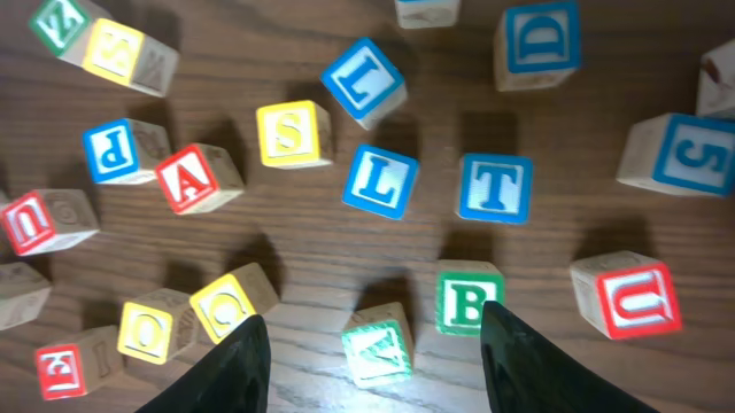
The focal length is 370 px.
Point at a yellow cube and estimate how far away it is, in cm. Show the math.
Location: (294, 127)
Opposite edges: (291, 103), (298, 168)
Size in pixels = sqrt((298 - 291)**2 + (168 - 103)**2) = 65 px
True size ~ 3.2 cm
Depth = focal length * true size / size in pixels = 370 * 3.2 / 65 = 18.2 cm
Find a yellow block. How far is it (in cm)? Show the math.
Location: (116, 40)
Opposite edges: (104, 77), (121, 25)
Size in pixels = sqrt((121 - 104)**2 + (77 - 25)**2) = 55 px
True size ~ 3.0 cm
Depth = focal length * true size / size in pixels = 370 * 3.0 / 55 = 20.2 cm
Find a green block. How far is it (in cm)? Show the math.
Location: (471, 285)
Opposite edges: (436, 297), (503, 300)
Size in pixels = sqrt((503 - 436)**2 + (300 - 297)**2) = 67 px
True size ~ 3.0 cm
Depth = focal length * true size / size in pixels = 370 * 3.0 / 67 = 16.6 cm
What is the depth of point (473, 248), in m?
0.201
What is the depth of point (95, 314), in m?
0.242
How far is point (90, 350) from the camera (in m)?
0.218
